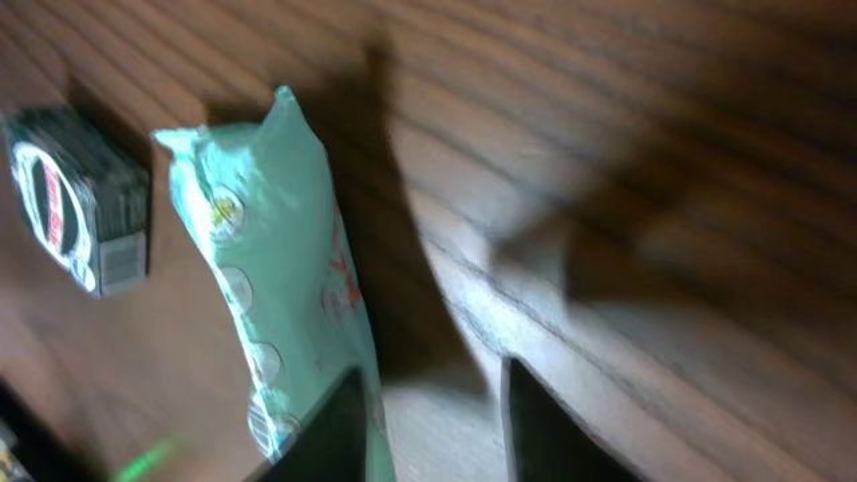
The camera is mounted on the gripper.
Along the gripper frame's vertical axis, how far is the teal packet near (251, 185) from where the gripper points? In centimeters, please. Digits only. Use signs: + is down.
-4.1
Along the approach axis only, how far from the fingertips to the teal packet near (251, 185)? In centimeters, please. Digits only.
2.2
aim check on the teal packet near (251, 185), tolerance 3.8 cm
No.
